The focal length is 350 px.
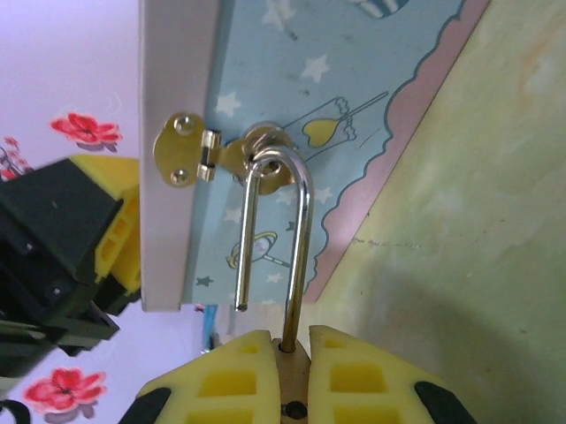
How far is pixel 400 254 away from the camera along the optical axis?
4.08 inches

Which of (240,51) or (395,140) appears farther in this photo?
(395,140)

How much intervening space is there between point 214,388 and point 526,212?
0.232 ft

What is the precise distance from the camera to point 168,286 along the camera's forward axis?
0.437 feet

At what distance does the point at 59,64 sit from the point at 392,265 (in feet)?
2.094

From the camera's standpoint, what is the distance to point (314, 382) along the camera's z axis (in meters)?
0.065

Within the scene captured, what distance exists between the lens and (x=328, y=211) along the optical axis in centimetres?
12.0

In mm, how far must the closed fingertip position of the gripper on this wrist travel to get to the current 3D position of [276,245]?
41

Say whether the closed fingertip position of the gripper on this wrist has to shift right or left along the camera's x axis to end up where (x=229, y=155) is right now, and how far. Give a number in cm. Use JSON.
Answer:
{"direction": "left", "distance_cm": 1.7}

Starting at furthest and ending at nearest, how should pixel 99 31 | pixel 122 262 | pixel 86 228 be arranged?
pixel 99 31 > pixel 122 262 > pixel 86 228

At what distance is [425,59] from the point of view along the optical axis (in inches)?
3.38

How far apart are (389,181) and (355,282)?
0.040m

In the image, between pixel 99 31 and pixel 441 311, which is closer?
pixel 441 311

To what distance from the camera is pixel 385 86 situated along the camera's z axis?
8.9 cm

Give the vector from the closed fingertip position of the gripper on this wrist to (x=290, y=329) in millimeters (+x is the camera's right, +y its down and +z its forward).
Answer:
(0, -7, -7)

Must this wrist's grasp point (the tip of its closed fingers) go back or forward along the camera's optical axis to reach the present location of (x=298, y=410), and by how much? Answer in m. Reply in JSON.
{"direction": "back", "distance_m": 0.031}

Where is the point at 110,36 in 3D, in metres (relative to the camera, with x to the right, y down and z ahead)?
(-0.268, -0.269, 0.520)

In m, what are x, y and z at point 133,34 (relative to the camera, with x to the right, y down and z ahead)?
(-0.233, -0.272, 0.522)

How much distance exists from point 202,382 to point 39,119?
2.369 feet

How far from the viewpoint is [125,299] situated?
0.192 m

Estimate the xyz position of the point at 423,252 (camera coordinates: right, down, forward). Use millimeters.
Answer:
(38, 11, 94)

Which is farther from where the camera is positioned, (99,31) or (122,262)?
(99,31)

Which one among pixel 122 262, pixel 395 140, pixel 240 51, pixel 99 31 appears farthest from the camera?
pixel 99 31

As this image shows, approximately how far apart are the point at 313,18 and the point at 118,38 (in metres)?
0.565

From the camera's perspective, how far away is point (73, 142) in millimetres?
660

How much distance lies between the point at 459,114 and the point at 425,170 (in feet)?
0.056

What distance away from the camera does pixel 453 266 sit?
0.275 feet
